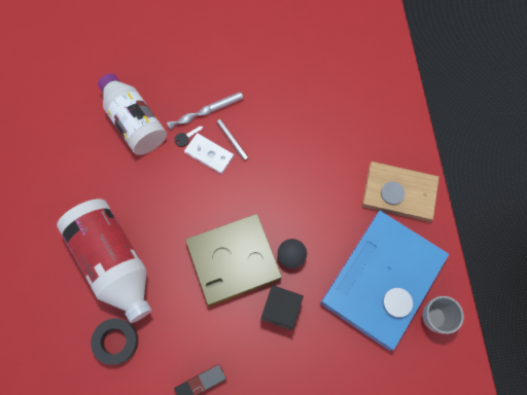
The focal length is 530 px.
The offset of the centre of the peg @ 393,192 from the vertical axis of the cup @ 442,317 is 17 cm.
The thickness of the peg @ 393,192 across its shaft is 3 cm.
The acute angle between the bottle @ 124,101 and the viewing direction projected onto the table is 40 deg.
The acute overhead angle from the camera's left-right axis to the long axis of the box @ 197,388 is 28 deg.
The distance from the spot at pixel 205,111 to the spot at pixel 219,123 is 3 cm.
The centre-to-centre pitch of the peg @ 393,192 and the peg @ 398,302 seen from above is 15 cm.
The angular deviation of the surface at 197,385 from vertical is 90 deg.
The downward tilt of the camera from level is 72 deg.
